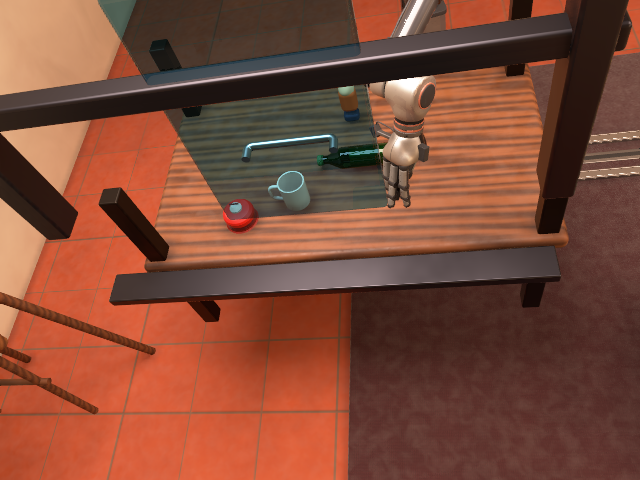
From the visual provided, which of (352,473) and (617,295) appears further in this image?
(617,295)

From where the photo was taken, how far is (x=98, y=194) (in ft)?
9.891

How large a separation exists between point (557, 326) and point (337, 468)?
38.38 inches

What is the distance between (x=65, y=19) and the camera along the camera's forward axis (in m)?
3.212

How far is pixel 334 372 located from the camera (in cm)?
218.0

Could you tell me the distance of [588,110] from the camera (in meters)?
0.872

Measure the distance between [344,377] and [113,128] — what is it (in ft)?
6.994

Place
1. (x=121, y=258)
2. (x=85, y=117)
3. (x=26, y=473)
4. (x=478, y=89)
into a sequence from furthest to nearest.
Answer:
1. (x=121, y=258)
2. (x=26, y=473)
3. (x=478, y=89)
4. (x=85, y=117)

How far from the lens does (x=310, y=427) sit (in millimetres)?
2082

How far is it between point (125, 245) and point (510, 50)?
2359 millimetres

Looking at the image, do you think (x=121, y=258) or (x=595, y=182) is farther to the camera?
(x=121, y=258)

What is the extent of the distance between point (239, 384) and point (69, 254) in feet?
4.049

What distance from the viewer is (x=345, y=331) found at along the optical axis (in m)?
2.266

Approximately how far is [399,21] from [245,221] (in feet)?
2.448

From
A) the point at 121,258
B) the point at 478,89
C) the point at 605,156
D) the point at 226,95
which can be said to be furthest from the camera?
the point at 121,258

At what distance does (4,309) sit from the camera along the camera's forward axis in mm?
2600

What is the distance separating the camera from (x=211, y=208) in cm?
170.6

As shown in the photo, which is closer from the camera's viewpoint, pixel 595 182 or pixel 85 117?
pixel 85 117

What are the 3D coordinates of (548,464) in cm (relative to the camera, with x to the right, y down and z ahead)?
(76.1, 74.8, 182.8)

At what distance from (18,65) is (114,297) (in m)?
1.905

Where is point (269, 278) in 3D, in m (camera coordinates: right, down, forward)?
(-0.136, 0.103, 1.473)

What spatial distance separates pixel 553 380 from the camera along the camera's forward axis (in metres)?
1.969

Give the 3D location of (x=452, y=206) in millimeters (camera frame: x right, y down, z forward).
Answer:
(368, -93, 1523)
